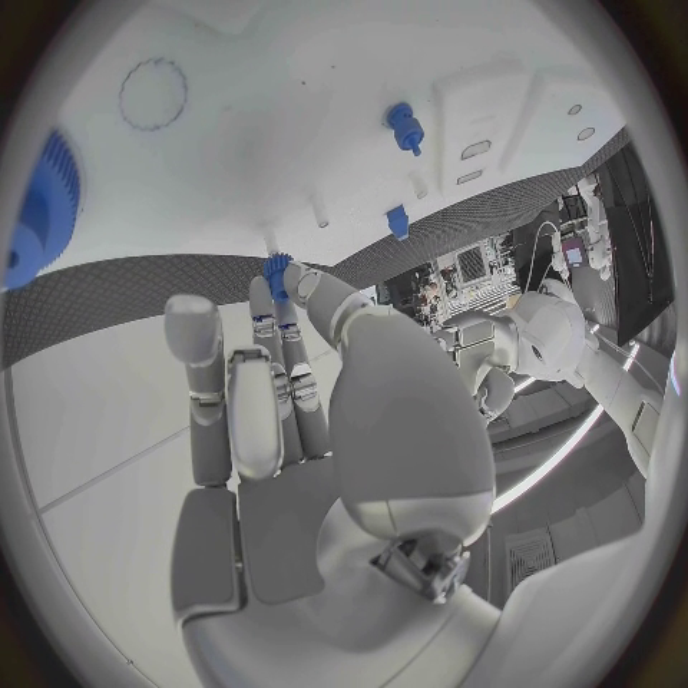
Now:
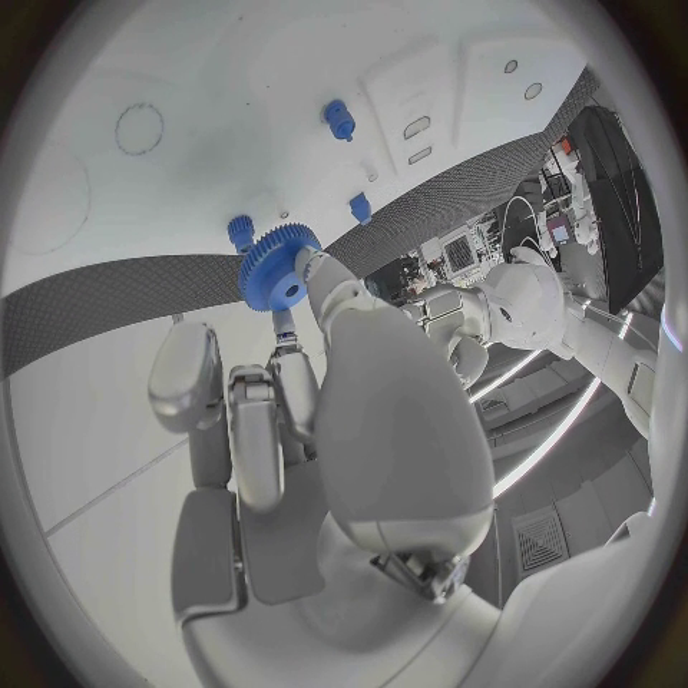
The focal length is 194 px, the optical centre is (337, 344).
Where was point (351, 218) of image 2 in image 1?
[386, 230]
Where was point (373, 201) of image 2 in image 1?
[412, 216]
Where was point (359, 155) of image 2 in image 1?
[410, 168]
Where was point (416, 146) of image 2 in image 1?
[468, 168]
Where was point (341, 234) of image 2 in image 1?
[370, 243]
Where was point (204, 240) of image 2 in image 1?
[225, 241]
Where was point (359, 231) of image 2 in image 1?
[386, 241]
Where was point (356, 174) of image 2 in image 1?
[401, 186]
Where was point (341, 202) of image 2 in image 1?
[379, 214]
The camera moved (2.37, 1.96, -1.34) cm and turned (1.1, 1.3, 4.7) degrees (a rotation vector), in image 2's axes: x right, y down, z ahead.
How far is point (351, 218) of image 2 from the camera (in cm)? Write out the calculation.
In image 1: (386, 230)
Lens distortion: too large to triangulate
Depth by eye ≈ 22.9 cm
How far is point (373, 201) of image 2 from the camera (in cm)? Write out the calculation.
In image 1: (412, 216)
Lens distortion: too large to triangulate
Depth by eye ≈ 20.7 cm
